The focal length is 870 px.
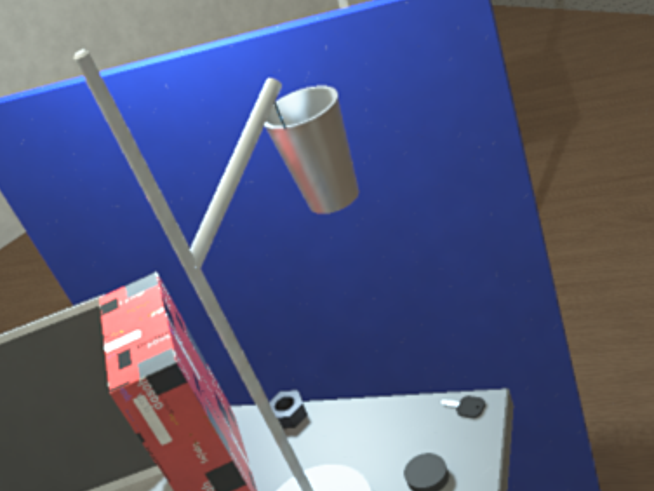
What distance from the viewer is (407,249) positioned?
50.65 inches

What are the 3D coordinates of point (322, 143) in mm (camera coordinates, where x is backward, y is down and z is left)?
(-750, -87, 4)

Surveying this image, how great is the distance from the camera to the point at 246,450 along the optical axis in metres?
0.96

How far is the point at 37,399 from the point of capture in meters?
0.95

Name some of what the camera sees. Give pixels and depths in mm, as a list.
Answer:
- cup [315,147]: 749 mm
- box [178,406]: 781 mm
- nut [293,406]: 964 mm

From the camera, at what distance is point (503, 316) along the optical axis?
4.346 feet

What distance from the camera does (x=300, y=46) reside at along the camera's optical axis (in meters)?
1.12

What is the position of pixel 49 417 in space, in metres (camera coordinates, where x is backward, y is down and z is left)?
(-0.953, 0.192, 0.311)

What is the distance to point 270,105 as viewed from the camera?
2.336ft

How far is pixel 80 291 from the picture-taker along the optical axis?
1.50m

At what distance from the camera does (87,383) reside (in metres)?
0.95

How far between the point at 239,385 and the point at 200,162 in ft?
1.55
